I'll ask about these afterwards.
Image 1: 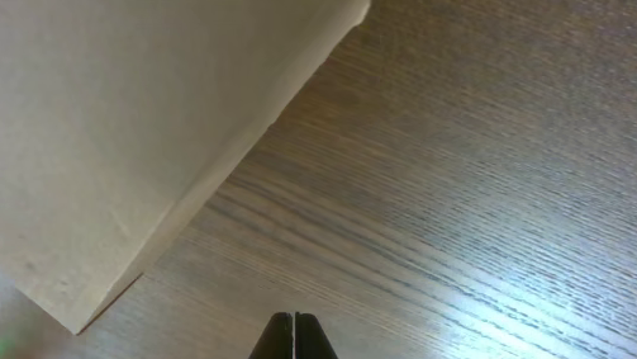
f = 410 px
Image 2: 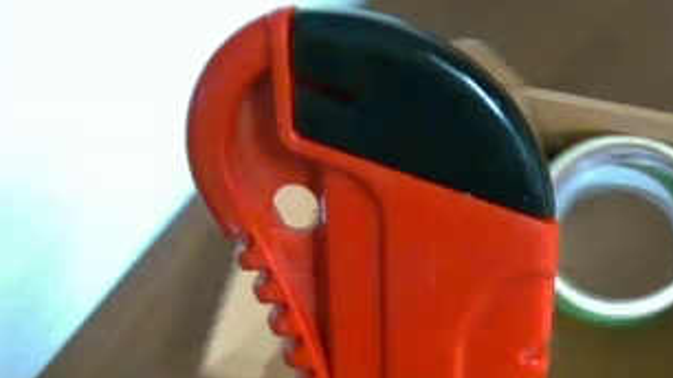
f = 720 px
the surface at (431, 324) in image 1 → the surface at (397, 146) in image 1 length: 10 cm.
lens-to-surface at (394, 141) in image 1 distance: 19 cm.
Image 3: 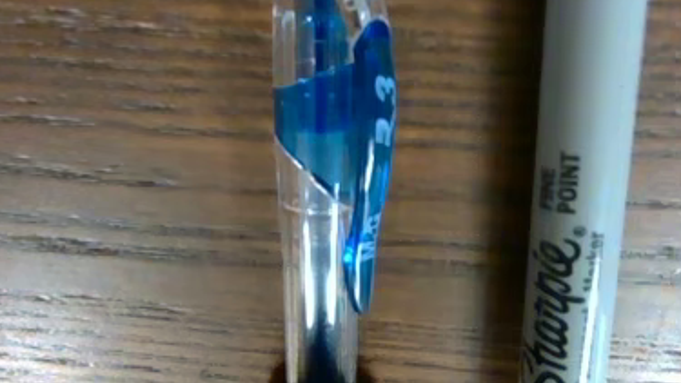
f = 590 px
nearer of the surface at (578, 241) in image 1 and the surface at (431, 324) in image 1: The surface at (578, 241) in image 1.
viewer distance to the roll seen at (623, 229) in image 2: 40 cm.
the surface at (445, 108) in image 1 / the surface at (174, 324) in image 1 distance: 22 cm.
